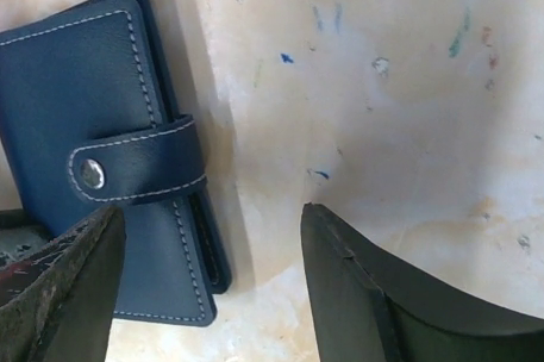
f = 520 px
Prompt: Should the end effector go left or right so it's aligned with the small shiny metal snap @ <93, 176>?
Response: Pretty sure it's left.

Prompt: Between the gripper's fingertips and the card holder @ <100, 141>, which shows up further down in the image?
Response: The gripper's fingertips are further down in the image.

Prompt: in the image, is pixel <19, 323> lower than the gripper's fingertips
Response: Yes.

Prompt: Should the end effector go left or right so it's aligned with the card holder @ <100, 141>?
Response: Pretty sure it's left.

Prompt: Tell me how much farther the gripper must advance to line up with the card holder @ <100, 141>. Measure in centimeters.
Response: Approx. 2.1 centimeters.

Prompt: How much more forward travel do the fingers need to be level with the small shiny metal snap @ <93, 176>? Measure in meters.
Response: About 0.014 meters along the axis.

